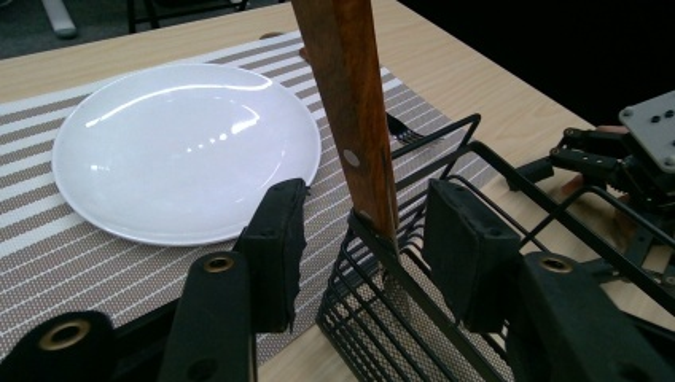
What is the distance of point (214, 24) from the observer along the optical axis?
422mm

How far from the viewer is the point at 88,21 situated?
1444 mm

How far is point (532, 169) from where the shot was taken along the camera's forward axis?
304mm

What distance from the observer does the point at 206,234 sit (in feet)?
0.758

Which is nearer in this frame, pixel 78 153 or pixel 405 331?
pixel 405 331

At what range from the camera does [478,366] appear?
98 millimetres

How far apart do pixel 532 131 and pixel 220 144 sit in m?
0.339

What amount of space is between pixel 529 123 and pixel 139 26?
147.3 centimetres

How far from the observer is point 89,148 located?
26.5 cm

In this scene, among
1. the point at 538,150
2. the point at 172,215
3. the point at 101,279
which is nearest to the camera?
the point at 101,279

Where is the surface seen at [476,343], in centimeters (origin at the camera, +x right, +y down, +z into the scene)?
(9.4, 10.2, 23.2)

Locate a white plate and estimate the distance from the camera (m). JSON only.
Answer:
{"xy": [182, 144], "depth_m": 0.290}

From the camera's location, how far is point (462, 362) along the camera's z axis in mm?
224

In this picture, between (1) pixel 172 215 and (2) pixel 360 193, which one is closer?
(2) pixel 360 193

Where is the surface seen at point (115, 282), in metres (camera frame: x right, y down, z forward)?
(-0.141, 0.058, 0.218)

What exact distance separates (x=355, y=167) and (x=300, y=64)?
0.338 meters

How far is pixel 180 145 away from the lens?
0.944 ft

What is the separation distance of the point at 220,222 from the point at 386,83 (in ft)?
0.838
